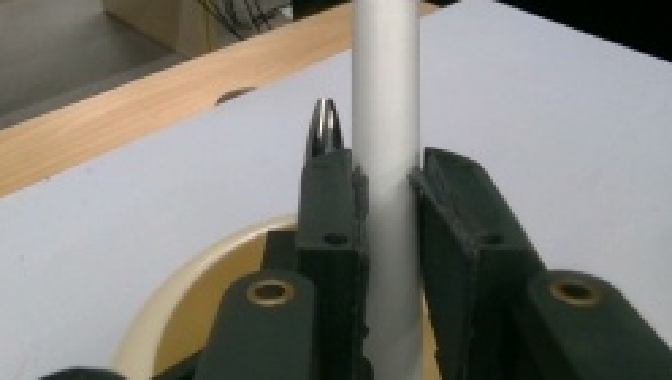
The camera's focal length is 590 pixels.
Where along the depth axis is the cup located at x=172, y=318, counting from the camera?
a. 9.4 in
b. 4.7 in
b.
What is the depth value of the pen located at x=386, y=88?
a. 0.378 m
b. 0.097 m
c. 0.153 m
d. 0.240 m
b.
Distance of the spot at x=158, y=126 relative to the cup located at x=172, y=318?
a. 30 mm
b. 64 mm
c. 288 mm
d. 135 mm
c.
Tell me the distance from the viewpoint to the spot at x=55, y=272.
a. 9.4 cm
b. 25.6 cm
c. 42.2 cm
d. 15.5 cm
b.
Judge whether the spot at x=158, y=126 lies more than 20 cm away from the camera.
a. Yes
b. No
a.
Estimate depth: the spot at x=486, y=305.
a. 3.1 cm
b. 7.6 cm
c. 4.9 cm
b.
